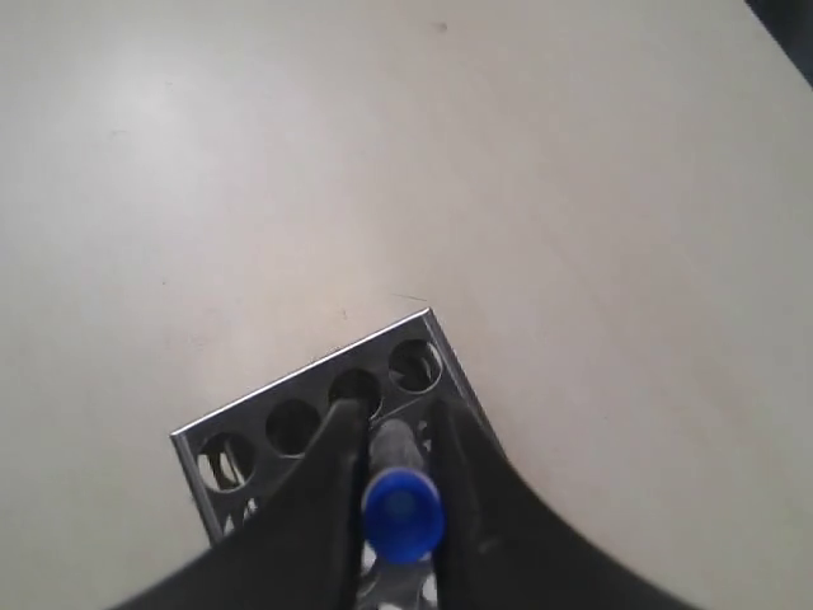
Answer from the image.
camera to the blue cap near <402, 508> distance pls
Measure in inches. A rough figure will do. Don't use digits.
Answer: Four inches.
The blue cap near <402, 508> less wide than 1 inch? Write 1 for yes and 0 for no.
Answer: 1
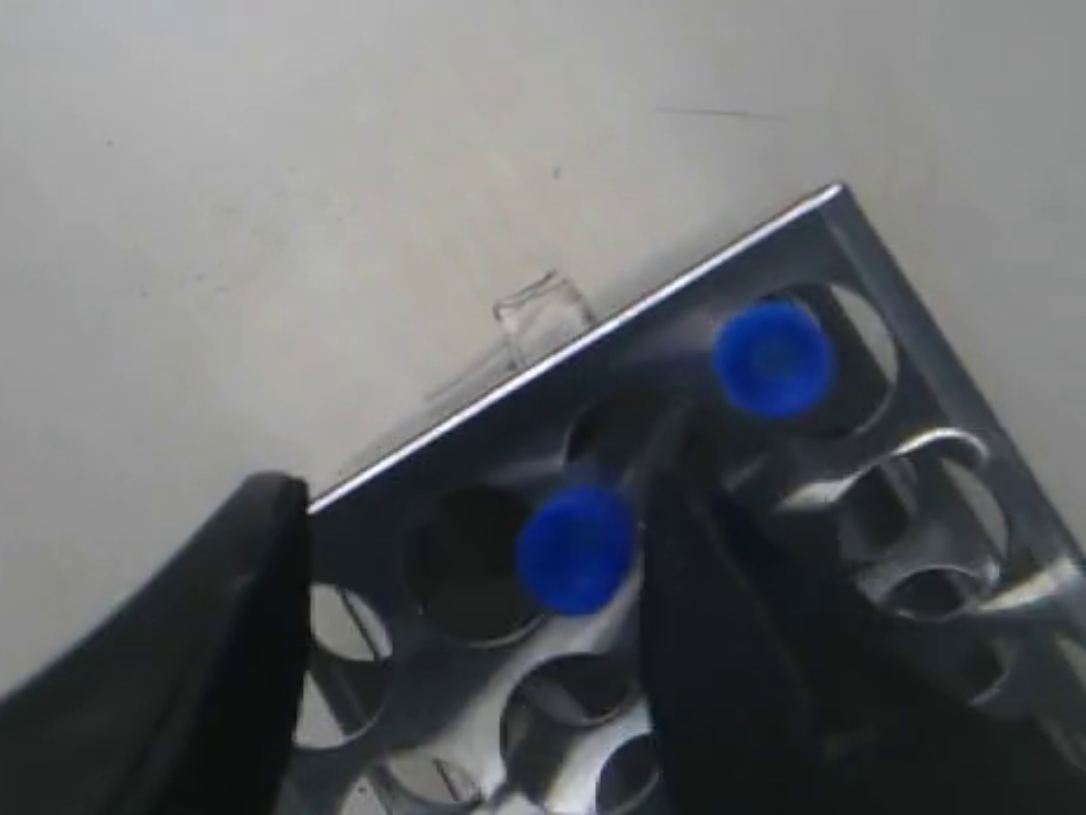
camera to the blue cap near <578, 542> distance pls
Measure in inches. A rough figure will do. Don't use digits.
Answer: Five inches.
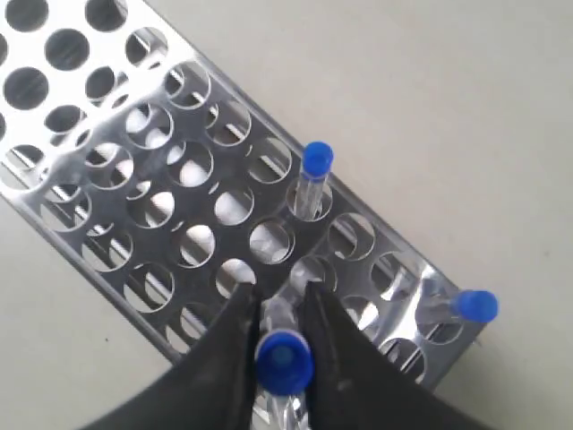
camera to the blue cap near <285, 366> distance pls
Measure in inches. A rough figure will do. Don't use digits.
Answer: Four inches.
